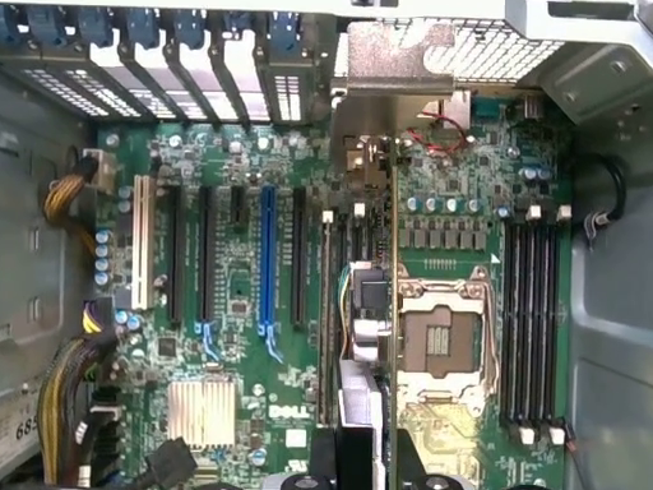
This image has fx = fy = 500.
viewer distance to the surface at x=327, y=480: 10.1 centimeters.
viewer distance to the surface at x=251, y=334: 33.5 centimeters.
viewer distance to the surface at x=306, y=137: 33.9 centimeters.
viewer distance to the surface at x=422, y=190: 34.1 centimeters.
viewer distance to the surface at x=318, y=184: 33.9 centimeters.
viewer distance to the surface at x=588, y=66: 24.9 centimeters.
